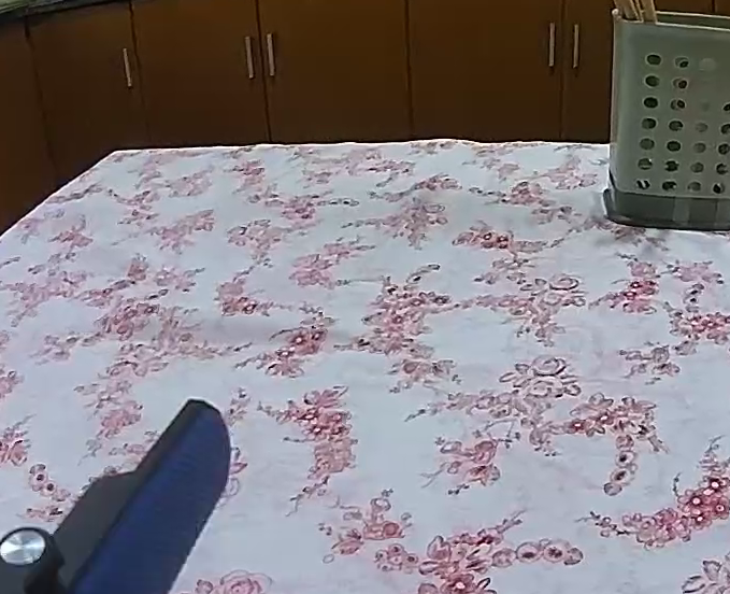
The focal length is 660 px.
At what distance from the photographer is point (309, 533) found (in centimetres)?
24.5

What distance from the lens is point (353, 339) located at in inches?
13.82

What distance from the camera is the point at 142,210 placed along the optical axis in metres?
0.528

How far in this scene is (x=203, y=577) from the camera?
9.02 inches

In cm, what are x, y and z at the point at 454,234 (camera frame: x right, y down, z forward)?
(6.1, -4.3, 44.6)

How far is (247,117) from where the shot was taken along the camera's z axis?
1.709m

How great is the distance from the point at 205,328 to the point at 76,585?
30.2 cm

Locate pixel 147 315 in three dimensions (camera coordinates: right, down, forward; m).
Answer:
(-0.132, 0.013, 0.386)

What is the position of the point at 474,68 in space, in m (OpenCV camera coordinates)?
(0.259, -0.560, 1.537)

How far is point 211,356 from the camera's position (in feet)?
1.147

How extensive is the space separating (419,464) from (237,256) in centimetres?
22.8

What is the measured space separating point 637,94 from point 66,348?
391mm

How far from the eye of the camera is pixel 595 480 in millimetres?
248

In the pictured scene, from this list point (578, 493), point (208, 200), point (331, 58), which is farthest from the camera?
point (331, 58)

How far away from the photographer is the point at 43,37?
168.2 cm

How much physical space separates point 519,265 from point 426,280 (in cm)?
6.0

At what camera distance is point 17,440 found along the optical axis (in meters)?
0.296

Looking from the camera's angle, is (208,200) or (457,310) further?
(208,200)

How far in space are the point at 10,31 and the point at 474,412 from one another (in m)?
1.891

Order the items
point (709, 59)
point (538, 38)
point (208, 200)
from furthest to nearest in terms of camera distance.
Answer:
point (538, 38) > point (208, 200) > point (709, 59)

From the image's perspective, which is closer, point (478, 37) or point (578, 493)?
point (578, 493)

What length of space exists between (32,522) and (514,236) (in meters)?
0.341

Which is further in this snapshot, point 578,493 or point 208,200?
point 208,200
